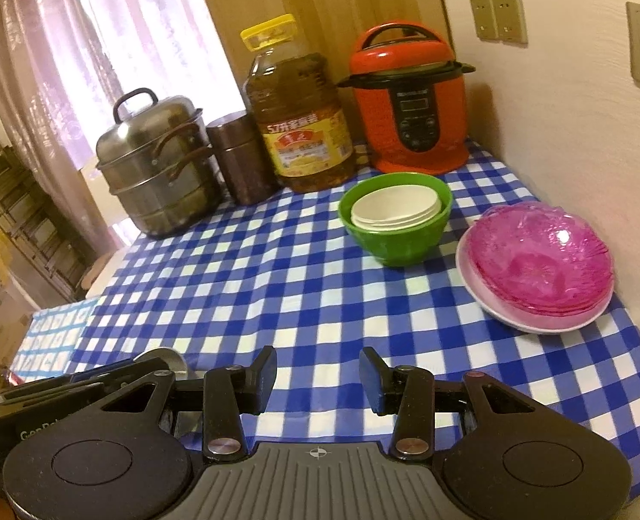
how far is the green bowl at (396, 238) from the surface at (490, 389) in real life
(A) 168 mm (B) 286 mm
(B) 286 mm
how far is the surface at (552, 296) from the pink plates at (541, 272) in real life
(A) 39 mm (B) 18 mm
(A) 39 mm
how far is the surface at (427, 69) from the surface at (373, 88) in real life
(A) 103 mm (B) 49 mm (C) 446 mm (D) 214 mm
(A) 103 mm
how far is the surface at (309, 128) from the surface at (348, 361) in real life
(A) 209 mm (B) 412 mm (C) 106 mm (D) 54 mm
(B) 412 mm
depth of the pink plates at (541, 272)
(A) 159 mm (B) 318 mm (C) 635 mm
(B) 318 mm
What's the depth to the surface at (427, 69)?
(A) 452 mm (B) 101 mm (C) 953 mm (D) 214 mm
(A) 452 mm
